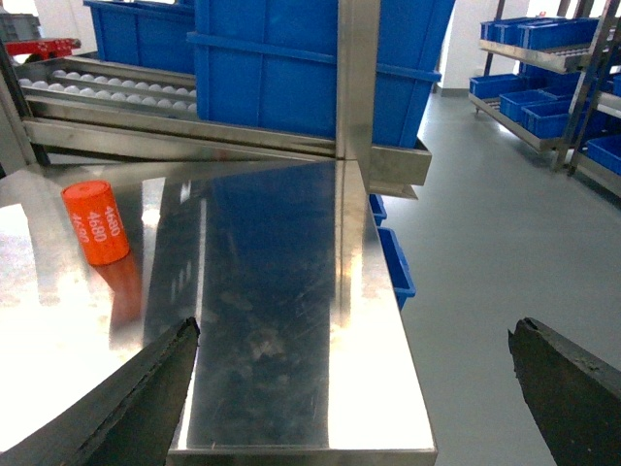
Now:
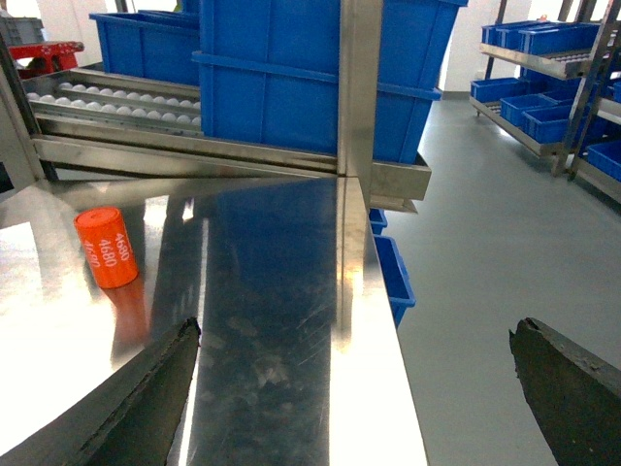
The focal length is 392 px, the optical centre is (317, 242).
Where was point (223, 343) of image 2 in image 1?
[216, 316]
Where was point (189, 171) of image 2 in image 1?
[184, 154]
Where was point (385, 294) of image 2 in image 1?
[387, 271]
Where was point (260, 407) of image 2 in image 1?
[255, 379]
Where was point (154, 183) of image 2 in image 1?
[149, 167]
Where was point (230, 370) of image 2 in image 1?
[224, 343]
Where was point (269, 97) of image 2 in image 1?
[266, 80]
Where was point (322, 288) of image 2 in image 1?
[320, 264]
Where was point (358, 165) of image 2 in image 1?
[357, 148]
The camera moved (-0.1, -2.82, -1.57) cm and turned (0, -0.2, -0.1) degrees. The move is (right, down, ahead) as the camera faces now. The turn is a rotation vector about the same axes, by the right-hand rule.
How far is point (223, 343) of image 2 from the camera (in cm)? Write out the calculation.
Same point in image 1: (216, 316)
Lens distortion: small
With the camera's turn undone = (216, 316) rotated by (0, 0.2, 0.1) degrees = (217, 316)
Shift in y = 316 − 343 = -27 px
Pixels from centre = 316 − 242 = 74 px
Depth = (focal length × move down − pixels from centre × move ahead) / shift = (392 × (-2.82) − 74 × (-1.57)) / (-27) = (-1105.44 − (-116.18)) / (-27) = -989.26 / (-27) = 36.6 cm
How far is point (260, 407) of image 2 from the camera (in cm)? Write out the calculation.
Same point in image 1: (255, 379)
Lens distortion: small
With the camera's turn undone = (255, 379) rotated by (0, 0.2, 0.1) degrees = (256, 379)
Shift in y = 379 − 407 = -28 px
Pixels from centre = 379 − 242 = 137 px
Depth = (focal length × move down − pixels from centre × move ahead) / shift = (392 × (-2.82) − 137 × (-1.57)) / (-28) = (-1105.44 − (-215.09)) / (-28) = -890.35 / (-28) = 31.8 cm
